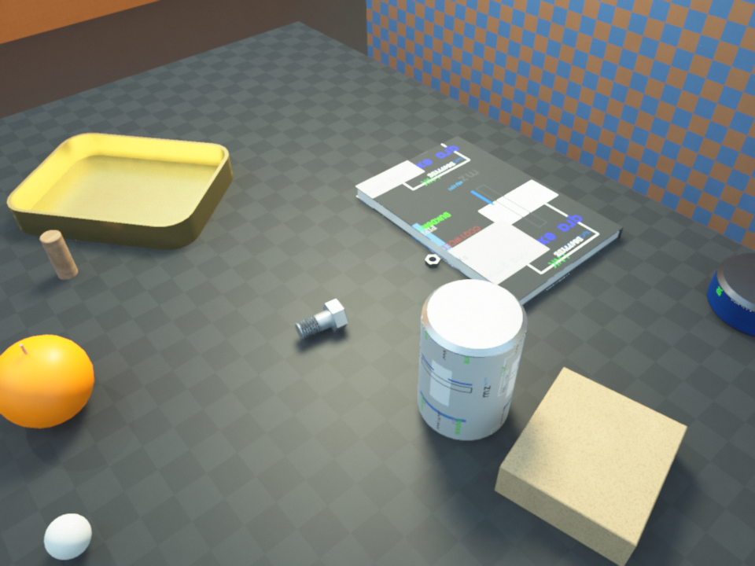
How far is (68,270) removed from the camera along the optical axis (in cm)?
63.1

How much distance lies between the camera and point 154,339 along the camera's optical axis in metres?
0.577

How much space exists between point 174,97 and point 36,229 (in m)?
0.319

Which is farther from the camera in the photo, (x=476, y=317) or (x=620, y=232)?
(x=620, y=232)

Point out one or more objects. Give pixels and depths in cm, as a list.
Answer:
- can (469, 358): 42.3 cm
- box (591, 464): 44.1 cm

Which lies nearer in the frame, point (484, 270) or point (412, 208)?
point (484, 270)

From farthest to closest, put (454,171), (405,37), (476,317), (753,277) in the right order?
(405,37), (454,171), (753,277), (476,317)

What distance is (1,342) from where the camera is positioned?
578 mm

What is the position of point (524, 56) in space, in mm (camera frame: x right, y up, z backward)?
(225, 344, -965)

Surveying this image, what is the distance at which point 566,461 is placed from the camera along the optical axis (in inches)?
17.46

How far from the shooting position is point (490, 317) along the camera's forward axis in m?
0.441

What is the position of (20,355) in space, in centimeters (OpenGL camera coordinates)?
(-26.9, -5.5, -47.8)

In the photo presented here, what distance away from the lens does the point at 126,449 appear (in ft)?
1.626

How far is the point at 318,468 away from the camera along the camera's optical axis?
0.481m

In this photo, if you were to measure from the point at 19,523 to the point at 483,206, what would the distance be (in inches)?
20.02

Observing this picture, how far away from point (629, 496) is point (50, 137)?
801mm

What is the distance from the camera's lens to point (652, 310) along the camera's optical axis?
0.594 m

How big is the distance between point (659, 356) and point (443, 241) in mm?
228
